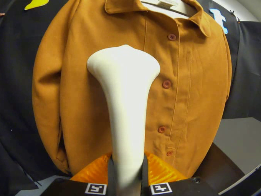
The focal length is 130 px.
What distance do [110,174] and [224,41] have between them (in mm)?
378

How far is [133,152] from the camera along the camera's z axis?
0.106 meters

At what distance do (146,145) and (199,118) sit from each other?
0.127m

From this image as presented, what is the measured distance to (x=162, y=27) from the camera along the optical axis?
0.174 m

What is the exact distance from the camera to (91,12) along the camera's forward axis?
150 mm

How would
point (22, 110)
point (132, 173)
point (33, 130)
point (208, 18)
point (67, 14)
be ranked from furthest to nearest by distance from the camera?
point (33, 130) > point (22, 110) > point (208, 18) > point (67, 14) > point (132, 173)

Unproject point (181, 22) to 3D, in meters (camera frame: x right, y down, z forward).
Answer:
(0.095, -0.162, 0.180)

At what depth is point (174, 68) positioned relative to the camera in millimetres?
202

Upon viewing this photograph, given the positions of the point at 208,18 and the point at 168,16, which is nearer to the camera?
the point at 168,16

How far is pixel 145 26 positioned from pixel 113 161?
218 mm

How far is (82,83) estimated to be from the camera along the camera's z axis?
0.564 ft

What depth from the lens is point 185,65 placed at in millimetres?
206

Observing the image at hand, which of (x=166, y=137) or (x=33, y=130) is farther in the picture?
(x=33, y=130)

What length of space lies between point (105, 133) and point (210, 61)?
0.866 ft

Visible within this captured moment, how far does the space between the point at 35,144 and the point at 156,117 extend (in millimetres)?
785

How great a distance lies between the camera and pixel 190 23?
0.593ft

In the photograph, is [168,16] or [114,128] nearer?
[114,128]

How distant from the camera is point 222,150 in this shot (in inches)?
8.59

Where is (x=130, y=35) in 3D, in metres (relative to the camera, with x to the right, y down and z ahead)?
(0.000, -0.113, 0.175)

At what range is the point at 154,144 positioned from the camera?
22.8cm

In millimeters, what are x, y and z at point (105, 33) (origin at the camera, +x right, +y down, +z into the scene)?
(-39, -112, 165)

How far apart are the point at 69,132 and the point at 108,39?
0.177 m

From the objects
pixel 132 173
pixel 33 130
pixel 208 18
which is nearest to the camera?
pixel 132 173
